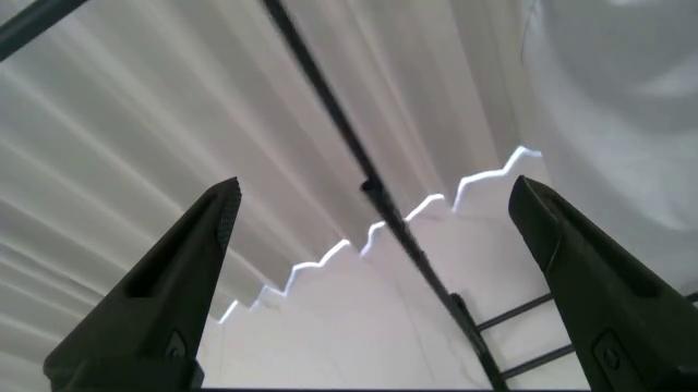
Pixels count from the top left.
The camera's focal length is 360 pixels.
Question: What's the depth of point (84, 134) in this frame, in inches? Format: JSON
Answer: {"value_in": 38.1}

Question: What's the spatial distance between point (516, 286) and point (450, 100), in inches? Format: JSON
Answer: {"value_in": 24.3}

Question: i need the depth for point (418, 74)
I need it in inches. Format: JSON
Answer: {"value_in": 42.3}

Question: What's the distance from my viewpoint to point (450, 100), in inches? Format: JSON
Answer: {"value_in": 45.0}

Question: How far from point (84, 134) is point (488, 152), in inches? Format: JSON
Answer: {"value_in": 50.9}

Question: How far into the scene is point (488, 152), counting from the camera, in inches? Format: JSON
Answer: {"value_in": 50.5}

Question: Checking: how far is point (239, 360) from my camera right now, in inches? Format: JSON
Answer: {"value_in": 51.9}

Question: From where this photo was taken, how far away is point (516, 286), in inches? Format: JSON
Answer: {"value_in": 40.7}

